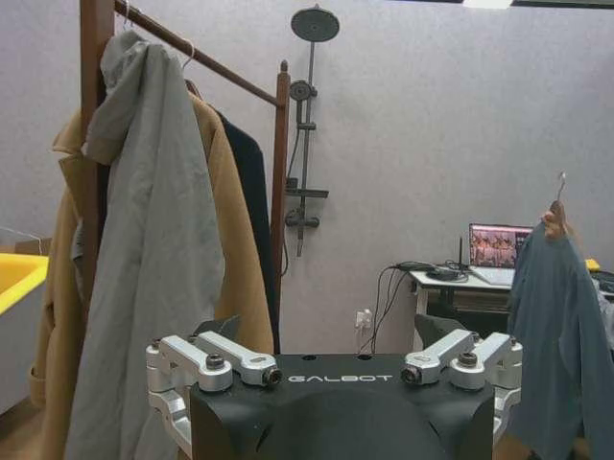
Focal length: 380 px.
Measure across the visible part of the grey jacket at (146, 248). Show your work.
True size ≈ 18.1 cm
Edges: (101, 245), (221, 253)
Size in pixels = √((221 - 101)² + (253 - 245)²) = 120 px
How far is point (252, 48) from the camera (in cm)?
213.7
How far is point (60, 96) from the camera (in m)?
2.205
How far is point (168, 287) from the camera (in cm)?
48.5
